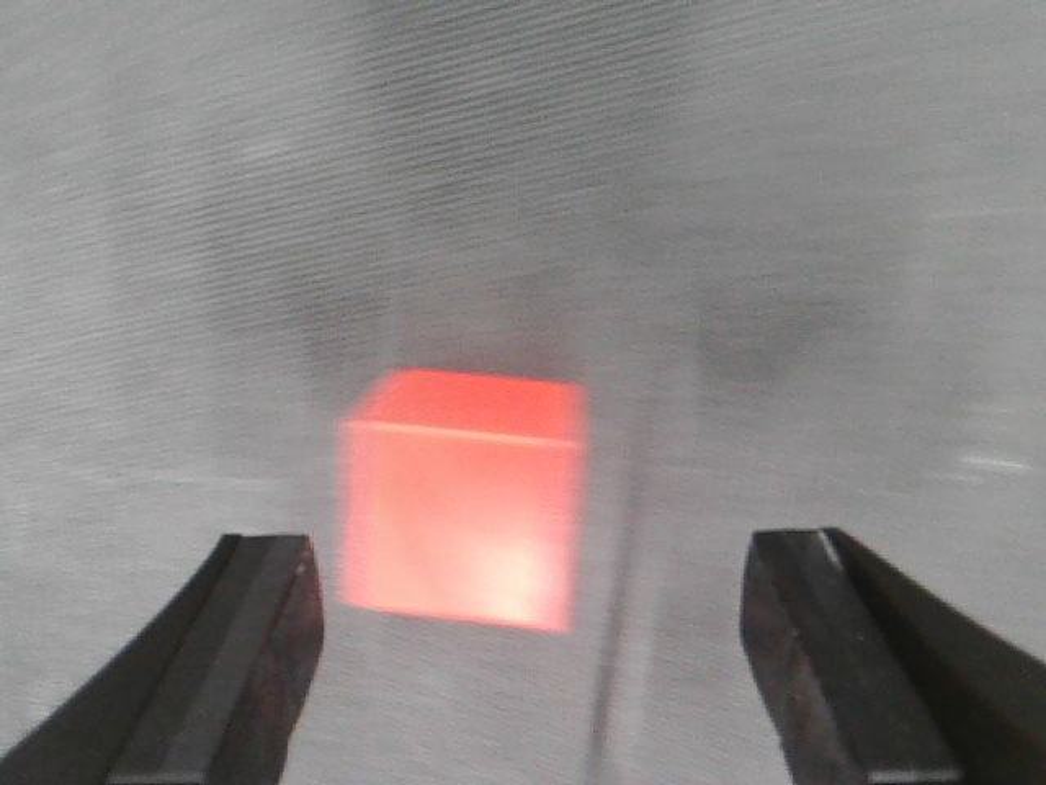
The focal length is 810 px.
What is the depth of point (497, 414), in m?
0.139
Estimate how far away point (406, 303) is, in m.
0.159
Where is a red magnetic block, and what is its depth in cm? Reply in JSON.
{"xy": [463, 466], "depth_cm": 13.0}
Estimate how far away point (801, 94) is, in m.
0.145
